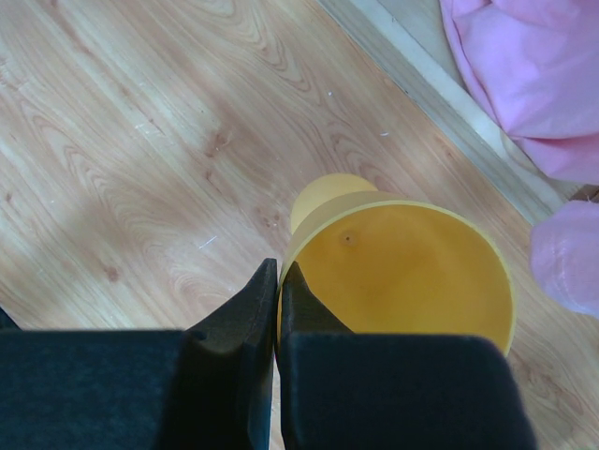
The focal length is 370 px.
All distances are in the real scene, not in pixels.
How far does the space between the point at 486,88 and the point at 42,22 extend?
0.418 meters

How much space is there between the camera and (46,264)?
0.371m

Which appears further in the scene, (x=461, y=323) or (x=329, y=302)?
(x=329, y=302)

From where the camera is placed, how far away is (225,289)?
1.195 ft

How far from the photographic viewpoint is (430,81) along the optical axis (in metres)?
0.289

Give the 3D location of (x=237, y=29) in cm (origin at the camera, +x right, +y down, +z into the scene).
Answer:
(-5.7, -18.3, 34.4)

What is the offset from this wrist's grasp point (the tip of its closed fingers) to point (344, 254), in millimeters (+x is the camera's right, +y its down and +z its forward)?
(33, -2, 49)

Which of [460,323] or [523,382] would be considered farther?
[523,382]

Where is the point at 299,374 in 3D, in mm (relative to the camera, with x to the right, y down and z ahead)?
(0, 13, 31)

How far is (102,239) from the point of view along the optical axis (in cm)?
36.6

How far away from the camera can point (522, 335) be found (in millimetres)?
354

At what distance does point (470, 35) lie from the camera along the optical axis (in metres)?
0.307

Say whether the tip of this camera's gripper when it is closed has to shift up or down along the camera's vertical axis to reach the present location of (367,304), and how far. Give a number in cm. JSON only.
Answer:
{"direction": "down", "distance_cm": 2.2}

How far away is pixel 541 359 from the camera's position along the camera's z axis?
13.97 inches

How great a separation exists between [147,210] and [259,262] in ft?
0.406

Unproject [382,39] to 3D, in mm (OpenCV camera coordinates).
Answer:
(70, -149, 296)

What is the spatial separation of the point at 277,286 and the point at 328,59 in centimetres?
28.7

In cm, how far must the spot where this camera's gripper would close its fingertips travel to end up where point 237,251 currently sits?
21.8

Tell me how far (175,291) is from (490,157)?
12.51 inches

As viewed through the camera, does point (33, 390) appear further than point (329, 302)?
No

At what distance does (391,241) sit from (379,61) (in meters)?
0.218

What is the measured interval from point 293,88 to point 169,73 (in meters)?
0.121

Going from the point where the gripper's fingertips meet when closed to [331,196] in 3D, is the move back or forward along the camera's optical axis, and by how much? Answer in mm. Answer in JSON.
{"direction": "forward", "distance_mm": 108}

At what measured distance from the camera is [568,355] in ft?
1.159

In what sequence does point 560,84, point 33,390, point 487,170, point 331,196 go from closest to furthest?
point 33,390, point 331,196, point 560,84, point 487,170

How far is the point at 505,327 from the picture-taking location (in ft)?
0.402

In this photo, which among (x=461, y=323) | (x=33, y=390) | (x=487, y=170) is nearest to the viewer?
(x=33, y=390)
